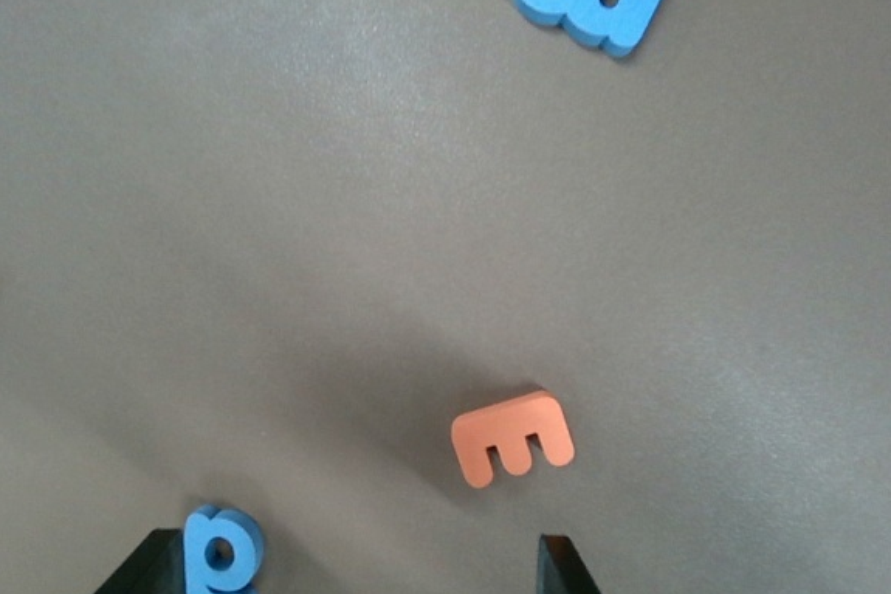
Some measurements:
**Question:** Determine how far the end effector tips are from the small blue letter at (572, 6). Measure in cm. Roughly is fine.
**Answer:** Distance is 16 centimetres.

